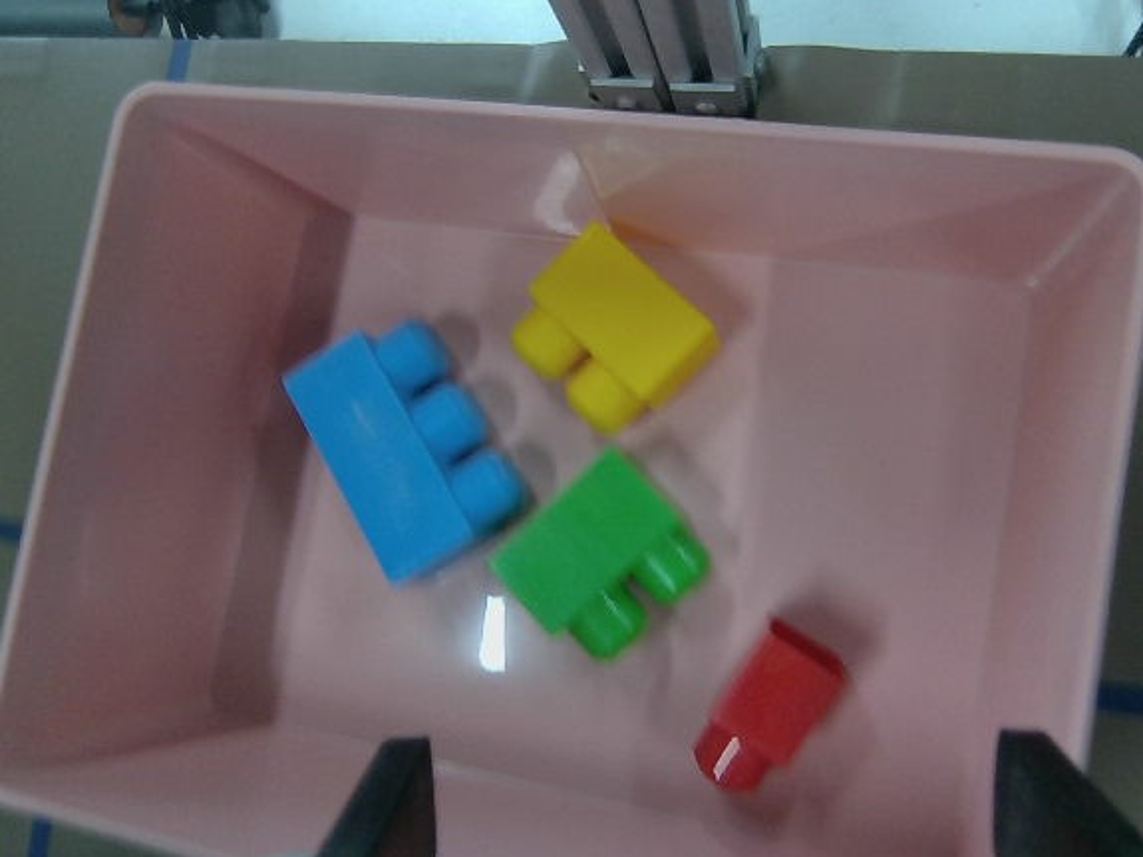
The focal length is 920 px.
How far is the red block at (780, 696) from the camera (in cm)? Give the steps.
Actual span ≈ 6.0 cm
Edges: (722, 786), (816, 642)
Apparent span = √((816 - 722)² + (786 - 642)²) = 172 px
Distance from the camera = focal length × actual span / apparent span = 920 × 6.0 / 172 = 32.1 cm
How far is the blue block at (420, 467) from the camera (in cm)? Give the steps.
Actual span ≈ 9.2 cm
Edges: (349, 339), (465, 547)
Apparent span = √((465 - 349)² + (547 - 339)²) = 238 px
Distance from the camera = focal length × actual span / apparent span = 920 × 9.2 / 238 = 35.6 cm
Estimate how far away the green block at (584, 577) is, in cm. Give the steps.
Actual span ≈ 6.1 cm
Edges: (539, 619), (668, 501)
Apparent span = √((668 - 539)² + (619 - 501)²) = 175 px
Distance from the camera = focal length × actual span / apparent span = 920 × 6.1 / 175 = 32.1 cm
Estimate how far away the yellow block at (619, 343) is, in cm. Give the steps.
Actual span ≈ 6.6 cm
Edges: (544, 270), (673, 394)
Apparent span = √((673 - 544)² + (394 - 270)²) = 179 px
Distance from the camera = focal length × actual span / apparent span = 920 × 6.6 / 179 = 33.9 cm
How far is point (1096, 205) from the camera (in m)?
0.267
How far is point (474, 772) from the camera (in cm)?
36.2
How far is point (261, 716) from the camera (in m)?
0.381
